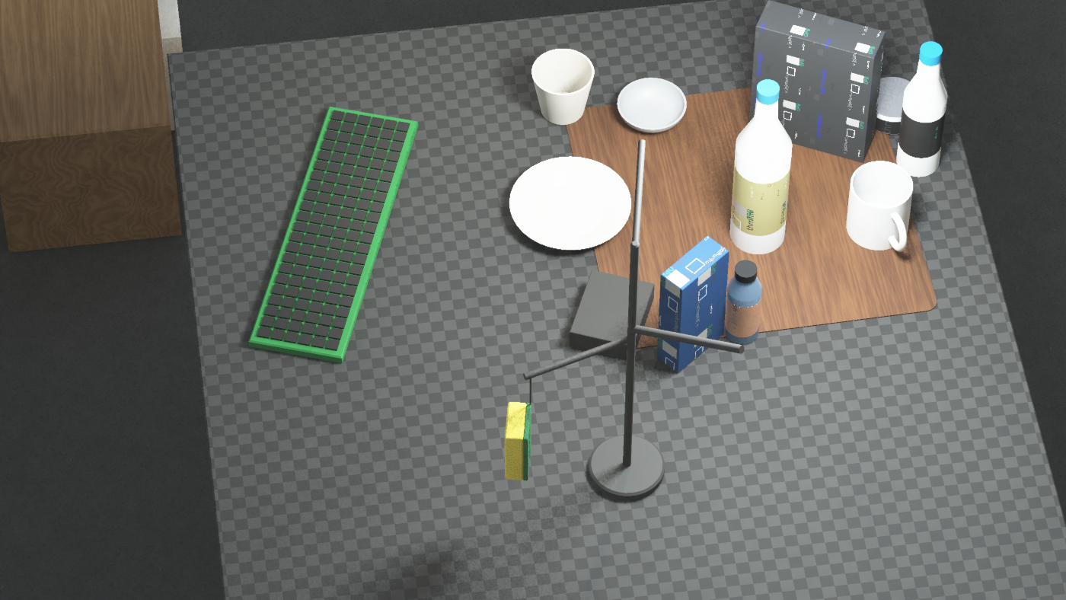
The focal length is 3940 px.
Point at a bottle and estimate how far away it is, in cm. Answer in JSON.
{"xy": [923, 115], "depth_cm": 540.6}
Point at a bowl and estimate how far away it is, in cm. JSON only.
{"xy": [652, 105], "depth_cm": 558.0}
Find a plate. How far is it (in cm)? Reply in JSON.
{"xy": [570, 202], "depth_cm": 546.7}
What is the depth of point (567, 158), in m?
5.496
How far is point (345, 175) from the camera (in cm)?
548.3
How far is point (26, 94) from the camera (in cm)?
641.0
